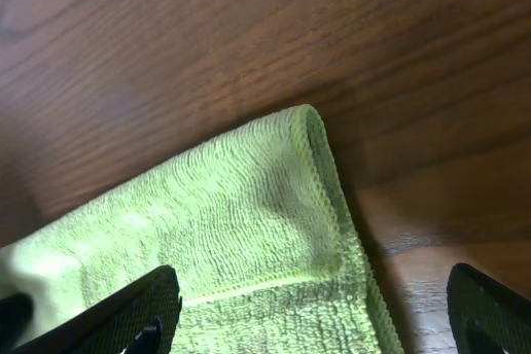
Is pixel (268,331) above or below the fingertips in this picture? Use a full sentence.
In the picture, pixel (268,331) is below the fingertips.

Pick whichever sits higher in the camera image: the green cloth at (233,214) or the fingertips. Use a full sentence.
In the camera image, the green cloth at (233,214) appears higher than the fingertips.

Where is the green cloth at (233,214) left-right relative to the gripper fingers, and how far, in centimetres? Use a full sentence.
Laterally, the green cloth at (233,214) lies away from the gripper tips by 3.1cm to the left.

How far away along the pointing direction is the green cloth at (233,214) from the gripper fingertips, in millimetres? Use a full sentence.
In the gripper's forward direction, the gap from the tips to the green cloth at (233,214) measures 43mm.

